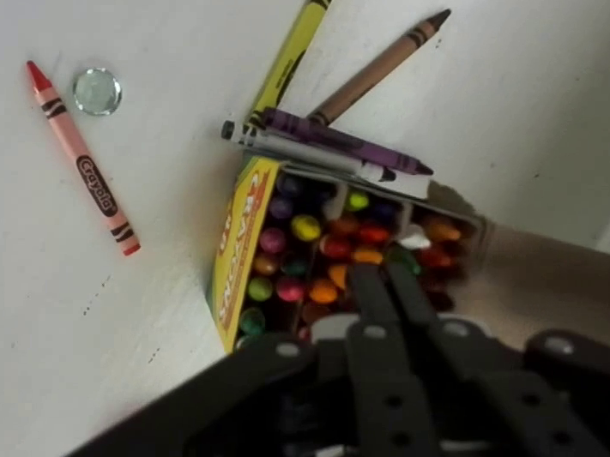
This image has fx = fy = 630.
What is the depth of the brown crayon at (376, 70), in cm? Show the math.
Physical size ≈ 8.1 cm
Opposite edges: (316, 122), (447, 9)
Apparent size = √((447 − 316)² + (122 − 9)²) = 173 px
Distance from the camera = focal length × physical size ÷ apparent size = 630 × 8.1 ÷ 173 = 29.5 cm
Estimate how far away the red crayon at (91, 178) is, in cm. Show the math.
Physical size ≈ 9.1 cm
Opposite edges: (27, 61), (132, 252)
Apparent size = √((132 − 27)² + (252 − 61)²) = 218 px
Distance from the camera = focal length × physical size ÷ apparent size = 630 × 9.1 ÷ 218 = 26.3 cm
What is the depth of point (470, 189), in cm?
31.3
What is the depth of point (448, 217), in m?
0.187
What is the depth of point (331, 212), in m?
0.199
